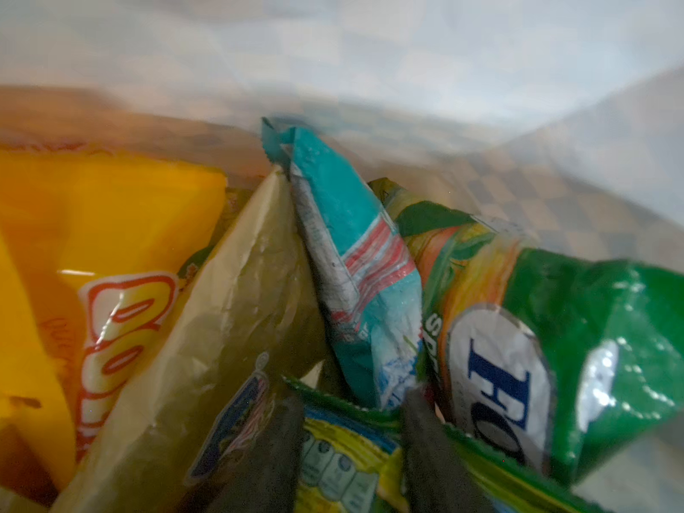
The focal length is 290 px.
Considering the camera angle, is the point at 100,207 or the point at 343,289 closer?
the point at 100,207

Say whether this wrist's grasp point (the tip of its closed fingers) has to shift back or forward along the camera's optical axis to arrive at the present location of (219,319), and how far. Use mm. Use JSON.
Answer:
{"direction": "back", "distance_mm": 18}

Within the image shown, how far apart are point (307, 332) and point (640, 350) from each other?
0.314 ft

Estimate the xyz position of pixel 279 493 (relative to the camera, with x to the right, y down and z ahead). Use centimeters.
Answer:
(-1.5, 5.3, 7.2)

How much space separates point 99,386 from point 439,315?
105mm

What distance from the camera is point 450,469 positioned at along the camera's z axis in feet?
0.209

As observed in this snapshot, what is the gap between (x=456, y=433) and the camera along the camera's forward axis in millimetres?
82

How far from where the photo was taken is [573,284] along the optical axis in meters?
0.066

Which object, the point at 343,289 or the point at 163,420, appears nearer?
the point at 163,420

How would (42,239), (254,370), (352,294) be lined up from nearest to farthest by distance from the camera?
(42,239)
(254,370)
(352,294)

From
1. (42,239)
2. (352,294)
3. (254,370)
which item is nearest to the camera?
(42,239)

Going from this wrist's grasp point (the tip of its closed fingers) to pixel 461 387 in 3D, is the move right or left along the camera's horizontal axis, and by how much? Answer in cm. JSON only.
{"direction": "right", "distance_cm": 3.7}

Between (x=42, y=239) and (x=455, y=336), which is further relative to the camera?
(x=455, y=336)

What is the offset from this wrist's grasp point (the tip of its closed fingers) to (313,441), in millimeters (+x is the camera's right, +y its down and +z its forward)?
(-10, 5, -8)

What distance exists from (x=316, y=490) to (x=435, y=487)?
0.110 feet

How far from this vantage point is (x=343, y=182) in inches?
3.97

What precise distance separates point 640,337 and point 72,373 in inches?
5.39

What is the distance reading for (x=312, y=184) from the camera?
0.096m

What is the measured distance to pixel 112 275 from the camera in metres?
0.076

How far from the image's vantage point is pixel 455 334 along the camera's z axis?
9.5cm

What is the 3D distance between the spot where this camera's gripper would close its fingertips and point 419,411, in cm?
2.5

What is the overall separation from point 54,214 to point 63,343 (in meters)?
0.032

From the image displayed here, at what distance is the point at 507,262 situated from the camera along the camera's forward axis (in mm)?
84

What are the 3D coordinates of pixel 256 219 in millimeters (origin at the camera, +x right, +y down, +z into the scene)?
(-25, -11, 86)

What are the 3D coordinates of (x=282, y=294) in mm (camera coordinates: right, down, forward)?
(-20, 12, 97)

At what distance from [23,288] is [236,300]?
44mm

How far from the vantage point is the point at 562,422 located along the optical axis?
0.069 metres
